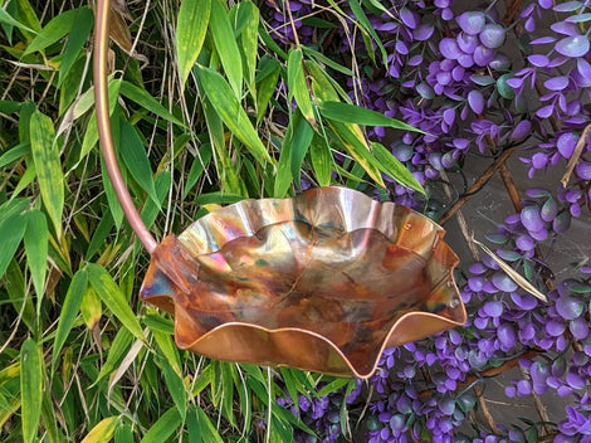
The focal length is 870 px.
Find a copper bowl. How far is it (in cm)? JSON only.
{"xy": [307, 281], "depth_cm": 44.9}
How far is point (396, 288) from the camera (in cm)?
43.7
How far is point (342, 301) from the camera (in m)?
0.438
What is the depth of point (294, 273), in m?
0.452
